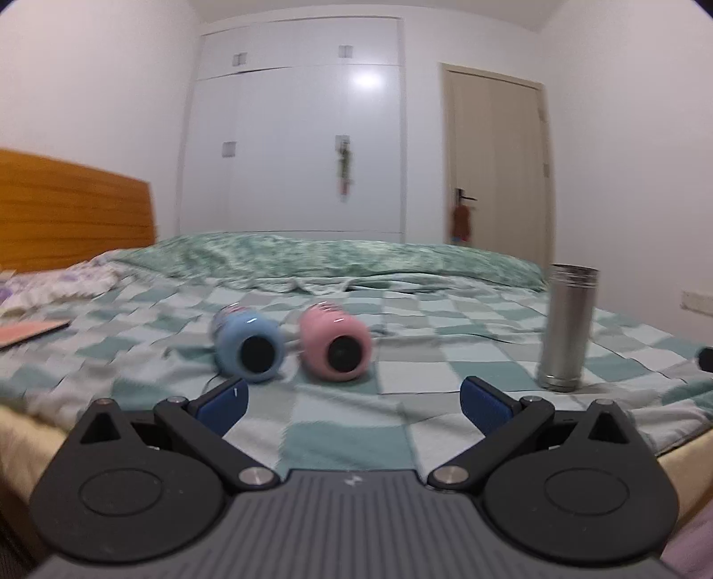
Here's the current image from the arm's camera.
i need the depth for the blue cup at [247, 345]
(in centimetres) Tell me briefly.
Relative to the camera, the blue cup at [247, 345] sits at a depth of 35.2 centimetres.

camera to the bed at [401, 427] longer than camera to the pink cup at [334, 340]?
no

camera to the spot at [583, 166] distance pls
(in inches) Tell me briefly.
From the lens, the spot at [583, 166] is about 71.3 inches away.

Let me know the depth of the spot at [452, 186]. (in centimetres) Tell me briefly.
The spot at [452, 186] lies at roughly 220.7 centimetres from the camera.

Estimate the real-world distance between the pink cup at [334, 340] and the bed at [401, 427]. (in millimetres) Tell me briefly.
Straight-line distance, the pink cup at [334, 340] to the bed at [401, 427]: 136 millimetres.

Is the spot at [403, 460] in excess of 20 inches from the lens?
no

